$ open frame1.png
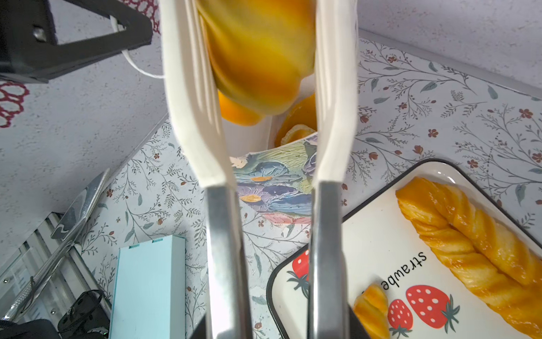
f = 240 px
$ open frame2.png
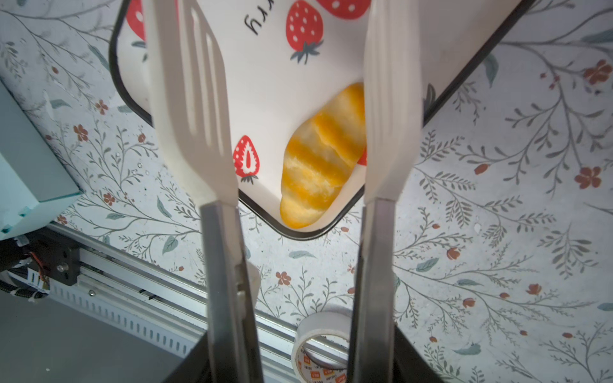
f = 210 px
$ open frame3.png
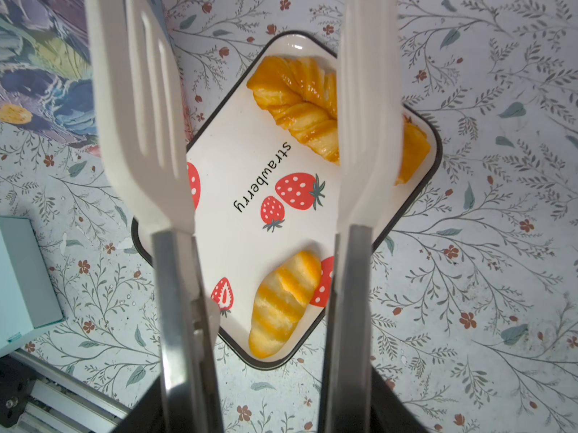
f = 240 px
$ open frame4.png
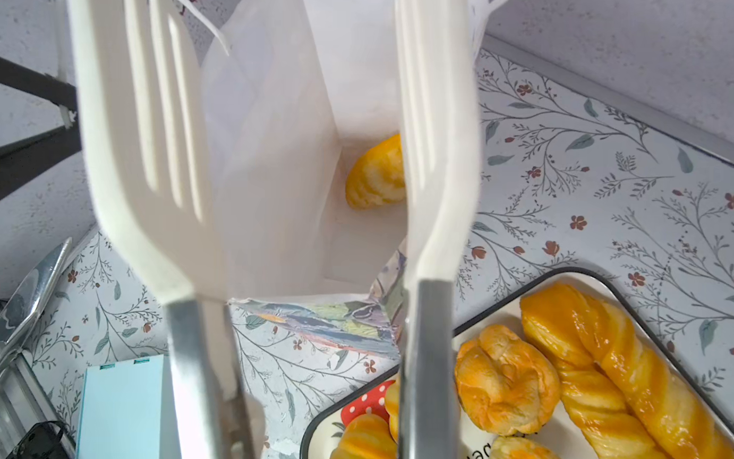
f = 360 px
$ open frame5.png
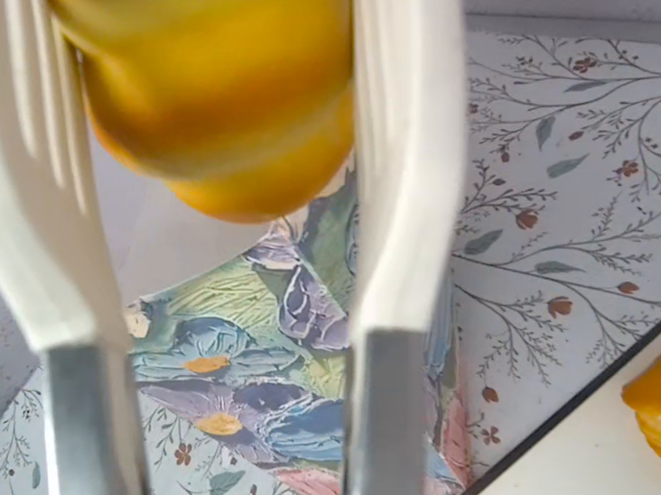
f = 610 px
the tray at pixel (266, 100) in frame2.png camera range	202 millimeters
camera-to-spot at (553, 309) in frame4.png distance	351 millimeters
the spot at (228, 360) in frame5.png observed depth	250 millimeters
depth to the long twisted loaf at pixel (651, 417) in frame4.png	318 millimeters
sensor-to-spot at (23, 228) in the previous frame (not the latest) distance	467 millimeters
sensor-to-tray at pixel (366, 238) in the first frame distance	365 millimeters
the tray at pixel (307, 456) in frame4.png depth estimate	347 millimeters
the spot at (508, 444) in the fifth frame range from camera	397 millimeters
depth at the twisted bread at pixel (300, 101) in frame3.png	297 millimeters
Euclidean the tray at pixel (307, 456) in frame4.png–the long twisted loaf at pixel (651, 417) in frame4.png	307 millimeters
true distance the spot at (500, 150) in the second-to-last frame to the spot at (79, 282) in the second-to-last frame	592 millimeters
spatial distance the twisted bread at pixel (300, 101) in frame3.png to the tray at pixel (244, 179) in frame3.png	116 millimeters
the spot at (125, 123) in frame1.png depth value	580 millimeters
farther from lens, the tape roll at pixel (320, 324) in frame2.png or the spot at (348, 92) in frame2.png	the tape roll at pixel (320, 324) in frame2.png
